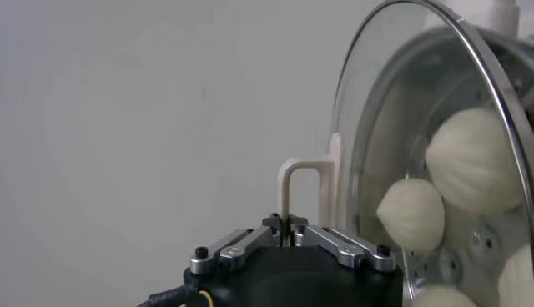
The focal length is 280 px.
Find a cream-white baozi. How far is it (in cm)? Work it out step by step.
Position in the image: (410, 212)
Opposite edges: (410, 178), (410, 249)
Apparent size = 249 - 178 = 71 px
True size ~ 7.2 cm
Depth = focal length * true size / apparent size = 280 * 7.2 / 71 = 28.4 cm
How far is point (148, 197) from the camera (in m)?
0.530
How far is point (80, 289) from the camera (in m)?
0.544
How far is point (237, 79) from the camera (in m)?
0.517
